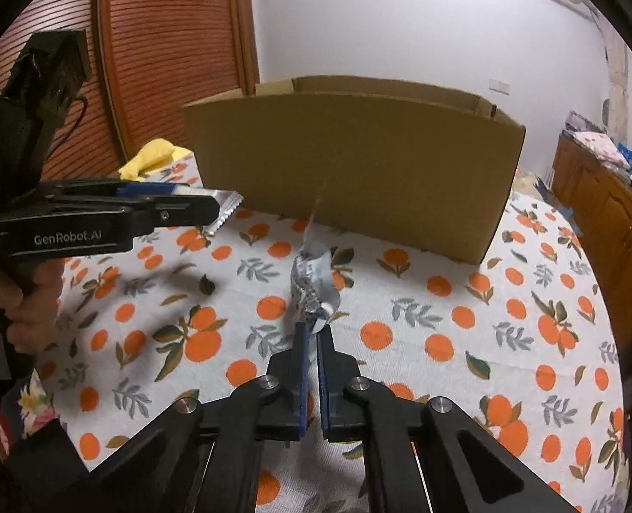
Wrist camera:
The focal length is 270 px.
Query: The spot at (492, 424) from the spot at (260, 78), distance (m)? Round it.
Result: It's about 2.55 meters.
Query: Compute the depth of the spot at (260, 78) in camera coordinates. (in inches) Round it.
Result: It's about 76 inches away.
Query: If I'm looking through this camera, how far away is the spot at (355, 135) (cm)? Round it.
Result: 17 centimeters, roughly.
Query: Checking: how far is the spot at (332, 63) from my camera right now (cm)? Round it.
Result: Estimated at 167 centimeters.
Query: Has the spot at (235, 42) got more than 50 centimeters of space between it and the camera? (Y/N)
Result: Y
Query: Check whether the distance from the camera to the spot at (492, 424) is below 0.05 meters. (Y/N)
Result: N
